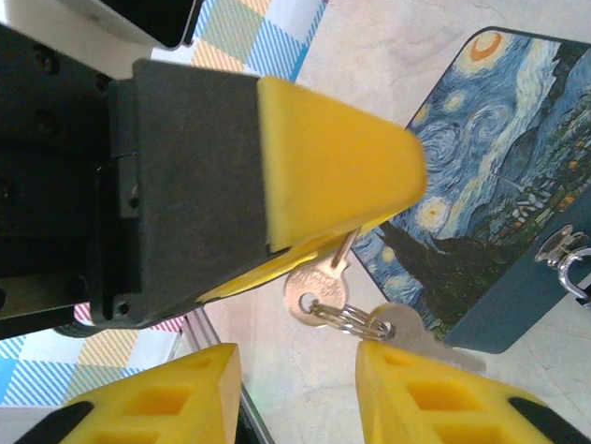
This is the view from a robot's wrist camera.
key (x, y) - (x=314, y=294)
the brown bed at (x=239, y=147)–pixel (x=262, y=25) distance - brown bed not visible
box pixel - (x=483, y=165)
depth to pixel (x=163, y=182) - 8 centimetres
